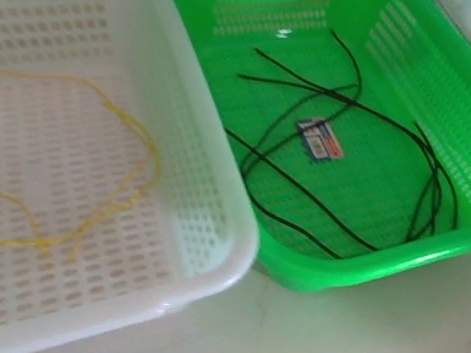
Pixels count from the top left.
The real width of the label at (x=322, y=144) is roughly 1.3 inches.
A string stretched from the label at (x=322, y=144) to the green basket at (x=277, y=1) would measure 7.0 inches.
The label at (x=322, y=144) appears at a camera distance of 18.5 inches.
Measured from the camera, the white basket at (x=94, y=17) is 17.7 inches away.
